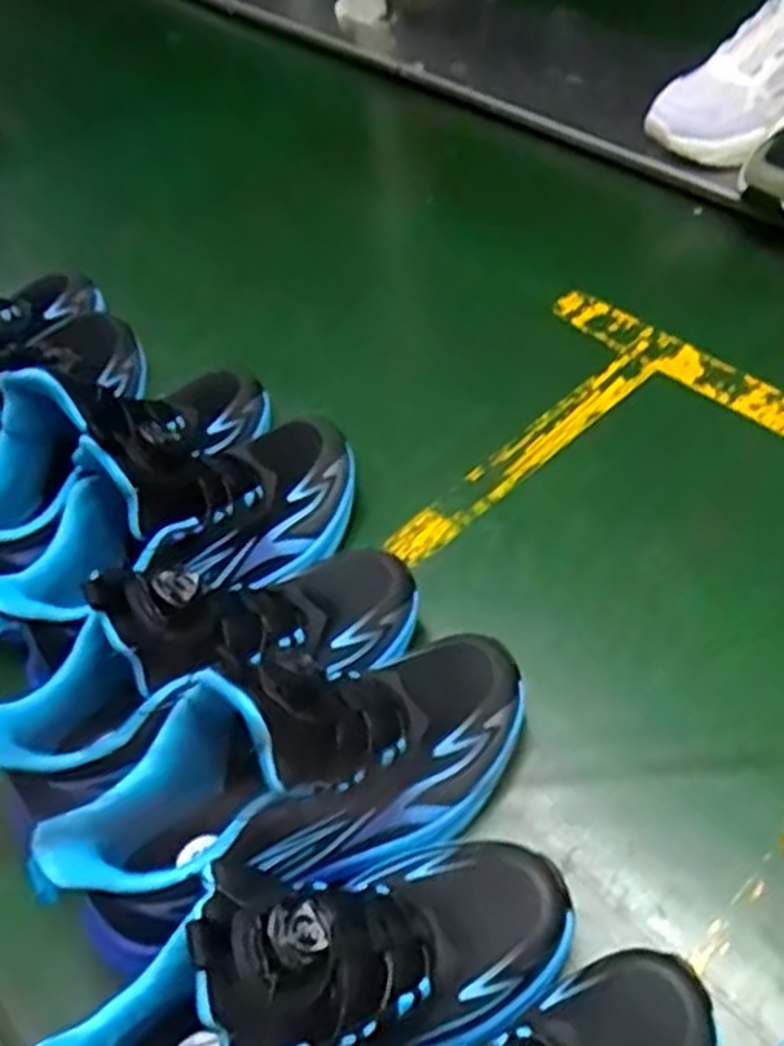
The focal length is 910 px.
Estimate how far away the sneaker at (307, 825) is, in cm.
41.7
